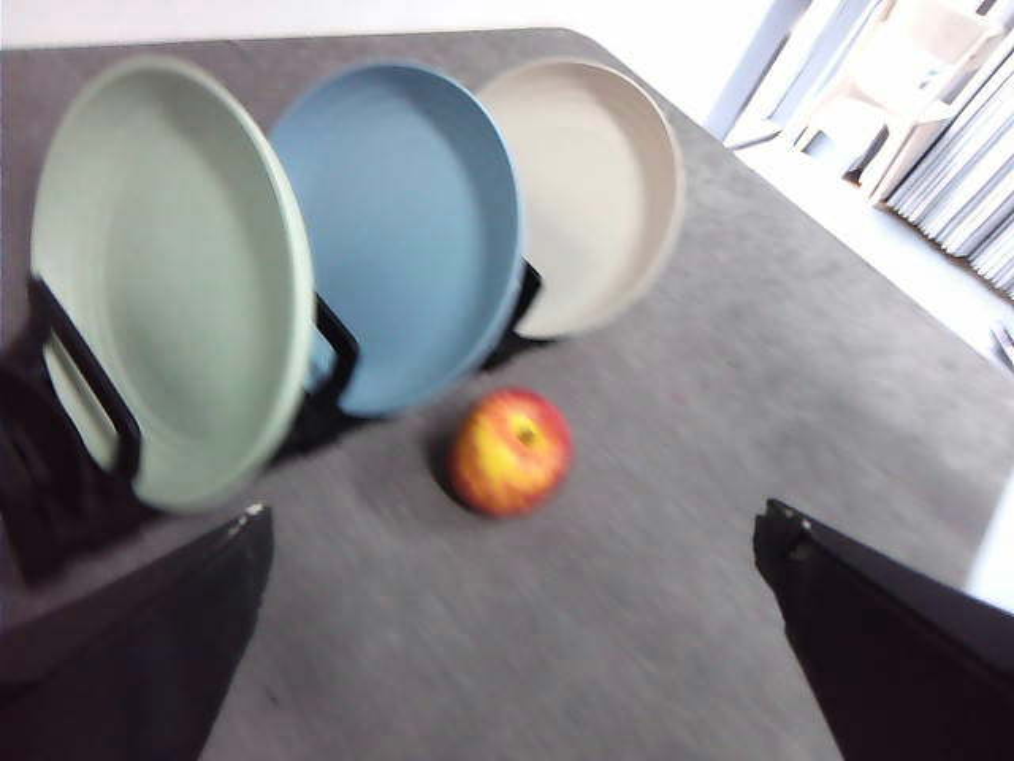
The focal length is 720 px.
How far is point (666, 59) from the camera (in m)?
1.33
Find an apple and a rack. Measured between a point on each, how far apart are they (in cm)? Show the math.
Apple: pixel (510, 454), depth ≈ 41.0 cm
Rack: pixel (65, 454), depth ≈ 35.7 cm
Offset across the image ≈ 21.9 cm
Depth offset = 41.0 - 35.7 = 5.3 cm
Distance = √(offset across the image² + depth offset²) = √(21.9² + 5.3²) = 22.5 cm
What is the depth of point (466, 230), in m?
0.41
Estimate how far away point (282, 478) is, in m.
0.42
